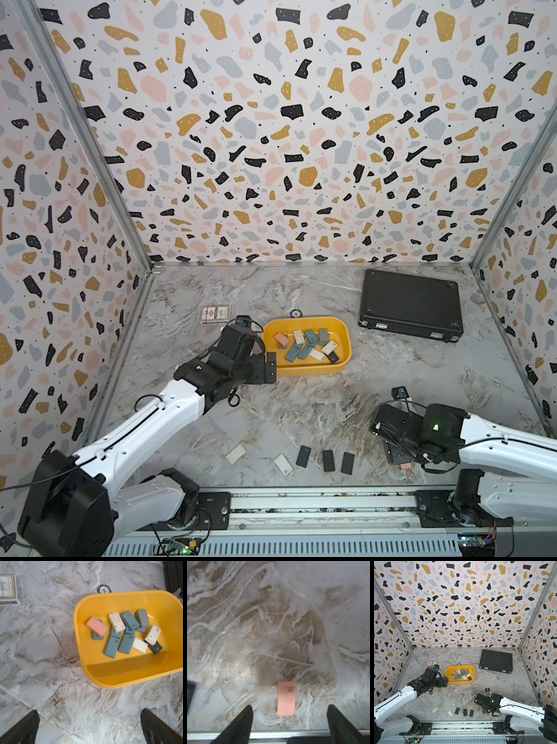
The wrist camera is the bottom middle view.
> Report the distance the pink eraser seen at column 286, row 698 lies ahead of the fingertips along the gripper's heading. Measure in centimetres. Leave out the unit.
3.7
